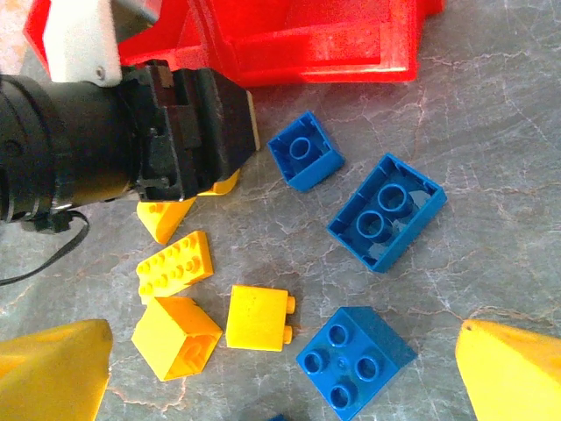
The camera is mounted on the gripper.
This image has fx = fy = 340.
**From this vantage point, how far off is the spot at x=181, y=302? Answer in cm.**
around 22.5 centimetres

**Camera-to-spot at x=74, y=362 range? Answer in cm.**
around 7.8 centimetres

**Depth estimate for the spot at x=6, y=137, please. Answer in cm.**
around 12.0 centimetres

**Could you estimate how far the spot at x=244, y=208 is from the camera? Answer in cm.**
around 23.2 centimetres

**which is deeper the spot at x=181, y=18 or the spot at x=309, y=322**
the spot at x=181, y=18

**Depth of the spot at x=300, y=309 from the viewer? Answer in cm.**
around 19.4 centimetres

